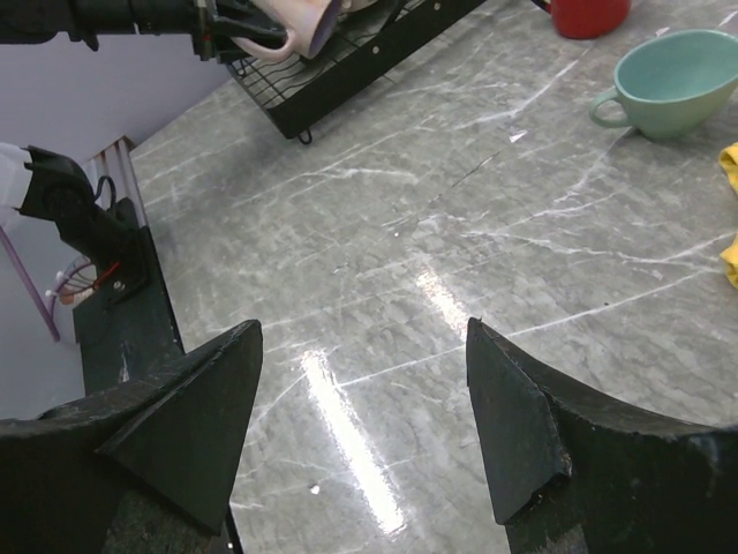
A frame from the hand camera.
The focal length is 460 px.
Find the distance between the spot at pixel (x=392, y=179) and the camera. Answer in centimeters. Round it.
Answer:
roughly 51 centimeters
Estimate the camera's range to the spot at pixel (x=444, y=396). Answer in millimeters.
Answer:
roughly 358 millimeters
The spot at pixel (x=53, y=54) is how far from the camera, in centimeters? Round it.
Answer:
roughly 69 centimeters
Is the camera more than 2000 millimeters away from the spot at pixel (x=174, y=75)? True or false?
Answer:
false
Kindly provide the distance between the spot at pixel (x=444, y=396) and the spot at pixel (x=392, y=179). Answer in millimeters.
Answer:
roughly 253 millimeters
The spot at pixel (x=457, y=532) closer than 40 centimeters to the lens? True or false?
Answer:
true
